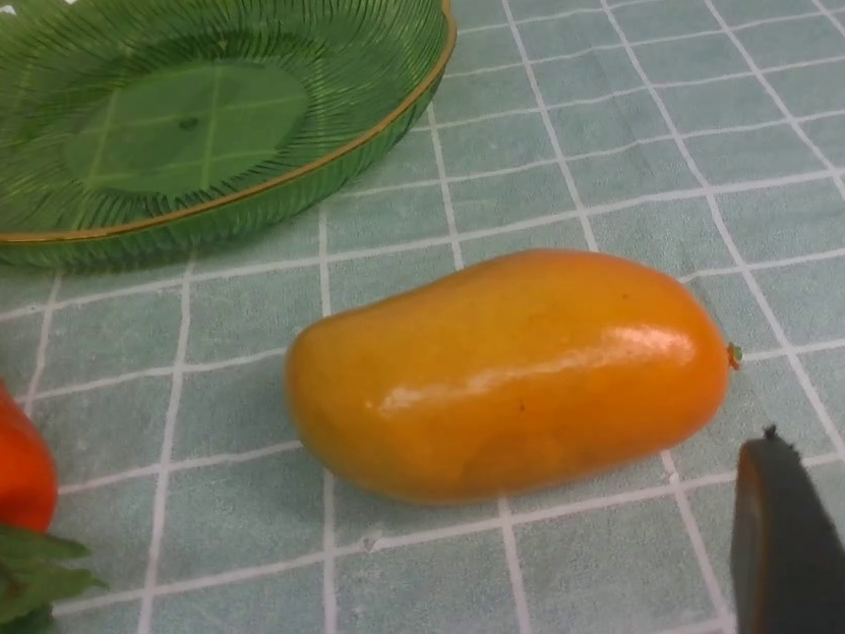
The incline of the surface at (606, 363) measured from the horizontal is 40°.
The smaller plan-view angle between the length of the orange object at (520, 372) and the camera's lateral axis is 7°.
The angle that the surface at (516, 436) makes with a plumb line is 20°.
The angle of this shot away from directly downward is 47°.
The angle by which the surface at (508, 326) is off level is 11°.
